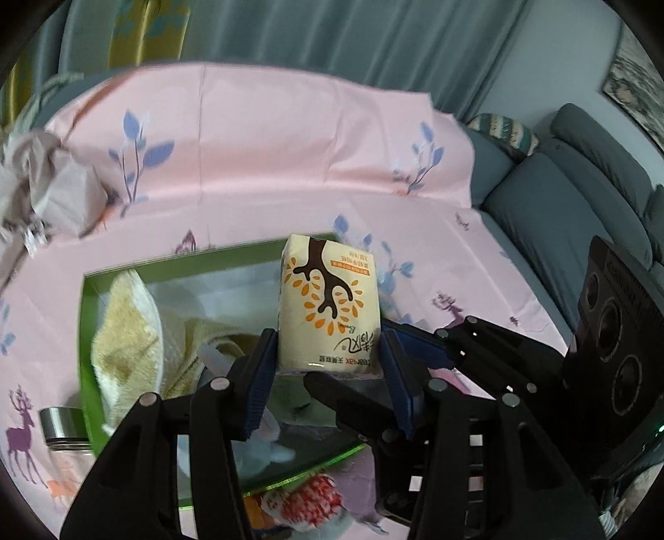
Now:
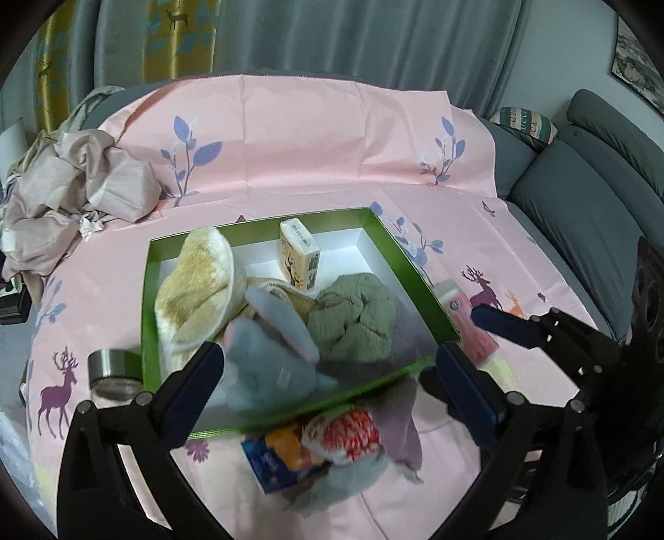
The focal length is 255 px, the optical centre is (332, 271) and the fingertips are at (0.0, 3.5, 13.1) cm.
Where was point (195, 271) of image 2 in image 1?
[126, 326]
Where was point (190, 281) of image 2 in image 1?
[122, 336]
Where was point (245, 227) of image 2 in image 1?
[187, 260]
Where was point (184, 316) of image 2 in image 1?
[126, 368]
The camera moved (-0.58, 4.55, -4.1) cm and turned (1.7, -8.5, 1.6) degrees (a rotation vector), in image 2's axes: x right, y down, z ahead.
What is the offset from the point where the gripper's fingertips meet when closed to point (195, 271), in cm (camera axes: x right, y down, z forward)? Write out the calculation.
In image 1: (126, 326)
Lens distortion: too large to triangulate
Depth by eye ≈ 18.8 cm
Right of the camera ≈ -11.3 cm
Down from the camera ≈ 0.0 cm
From the fingertips = (right, down, depth) − fingertips = (-11.3, 0.0, 18.8) − (0.0, 3.5, 13.1) = (-11.3, -3.5, 5.7) cm
Would the fingertips close on that exact spot? no
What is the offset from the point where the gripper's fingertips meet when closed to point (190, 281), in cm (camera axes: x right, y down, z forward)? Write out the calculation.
In image 1: (122, 336)
Lens distortion: too large to triangulate
Depth by eye ≈ 18.9 cm
Right of the camera ≈ -11.9 cm
Down from the camera ≈ 0.8 cm
From the fingertips = (right, down, depth) − fingertips = (-11.9, 0.8, 18.9) − (0.0, 3.5, 13.1) = (-11.9, -2.7, 5.8) cm
Would the fingertips close on that exact spot? no
